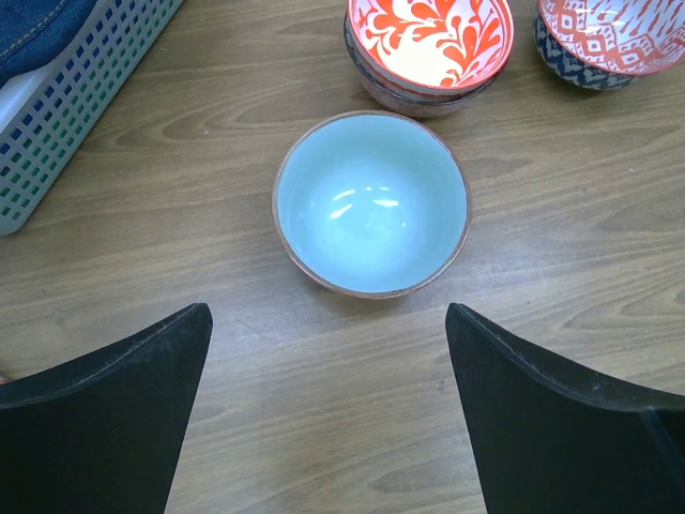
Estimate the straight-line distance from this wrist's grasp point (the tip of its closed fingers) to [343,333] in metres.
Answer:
0.147

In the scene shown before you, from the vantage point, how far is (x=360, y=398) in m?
0.283

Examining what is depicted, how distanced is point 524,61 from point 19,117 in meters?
0.366

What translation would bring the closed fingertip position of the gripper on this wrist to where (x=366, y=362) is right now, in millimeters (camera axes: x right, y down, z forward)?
(21, 50, 140)

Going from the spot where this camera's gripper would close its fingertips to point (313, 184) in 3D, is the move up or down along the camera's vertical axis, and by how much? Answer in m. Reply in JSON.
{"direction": "up", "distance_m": 0.070}

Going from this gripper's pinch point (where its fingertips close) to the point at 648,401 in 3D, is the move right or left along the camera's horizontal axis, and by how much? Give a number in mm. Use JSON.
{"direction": "right", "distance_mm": 54}

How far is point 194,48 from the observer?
34.3 centimetres

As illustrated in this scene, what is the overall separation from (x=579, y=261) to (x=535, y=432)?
0.272m

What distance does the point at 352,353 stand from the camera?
29.0cm

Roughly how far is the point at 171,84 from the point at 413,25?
0.197m

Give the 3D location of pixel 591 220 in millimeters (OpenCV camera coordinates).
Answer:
(191, -33, 322)

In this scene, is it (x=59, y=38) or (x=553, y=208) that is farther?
(x=553, y=208)

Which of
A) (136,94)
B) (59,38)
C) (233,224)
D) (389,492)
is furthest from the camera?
(136,94)

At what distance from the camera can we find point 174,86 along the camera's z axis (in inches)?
13.17

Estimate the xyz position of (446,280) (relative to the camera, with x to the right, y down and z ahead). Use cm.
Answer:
(7.4, 1.3, 30.5)

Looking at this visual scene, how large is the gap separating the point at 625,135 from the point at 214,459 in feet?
1.308

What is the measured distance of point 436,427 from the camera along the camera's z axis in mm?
281

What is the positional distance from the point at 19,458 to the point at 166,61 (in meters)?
0.351

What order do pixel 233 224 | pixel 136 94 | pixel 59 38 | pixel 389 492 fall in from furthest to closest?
pixel 136 94 → pixel 233 224 → pixel 389 492 → pixel 59 38

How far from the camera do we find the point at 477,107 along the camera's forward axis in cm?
34.1

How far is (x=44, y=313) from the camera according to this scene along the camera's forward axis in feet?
0.945

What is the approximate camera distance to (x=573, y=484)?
7.0 cm

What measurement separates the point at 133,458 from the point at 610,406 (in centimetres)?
9.8

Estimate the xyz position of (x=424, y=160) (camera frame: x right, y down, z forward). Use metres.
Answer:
(0.051, -0.066, 0.270)

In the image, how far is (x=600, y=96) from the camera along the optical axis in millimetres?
349

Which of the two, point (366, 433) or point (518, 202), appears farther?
point (518, 202)

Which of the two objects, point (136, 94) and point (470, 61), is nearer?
point (470, 61)
